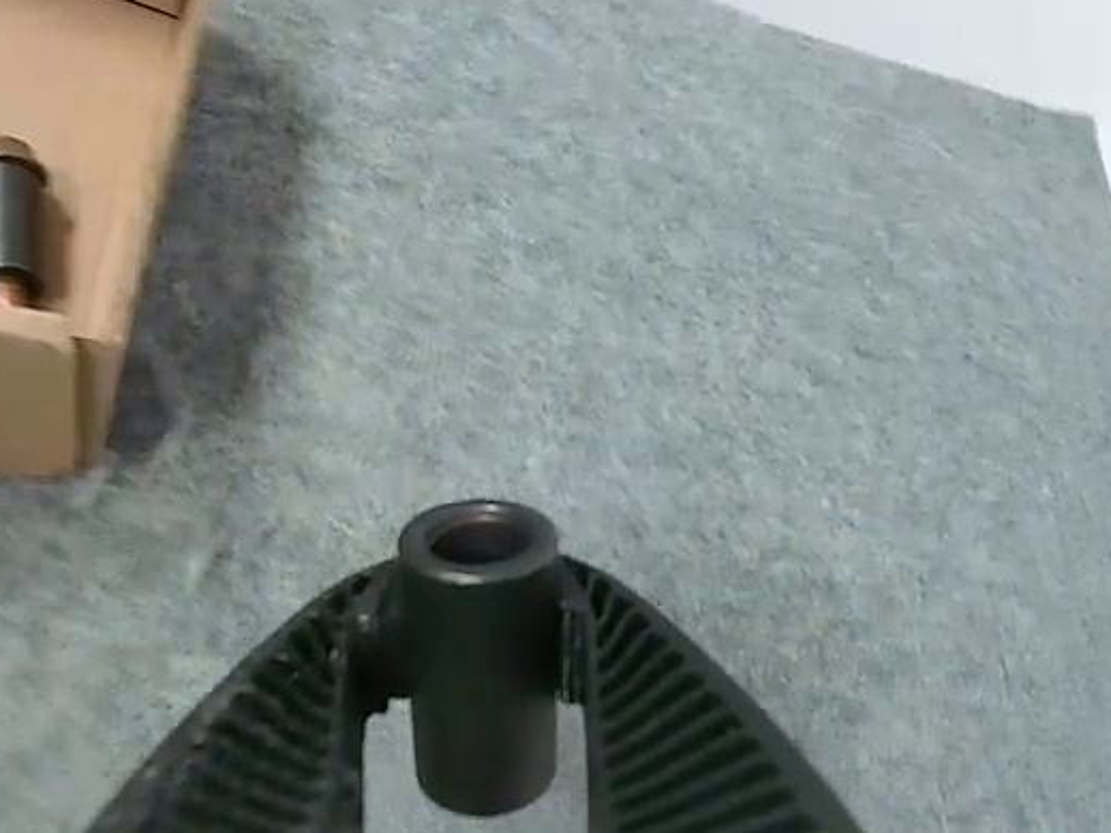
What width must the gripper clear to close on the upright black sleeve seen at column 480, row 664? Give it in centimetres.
2.3 centimetres or so.
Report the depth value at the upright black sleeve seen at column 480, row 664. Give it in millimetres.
Maybe 120 millimetres.
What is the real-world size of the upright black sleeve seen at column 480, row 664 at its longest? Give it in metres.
Around 0.042 metres long.
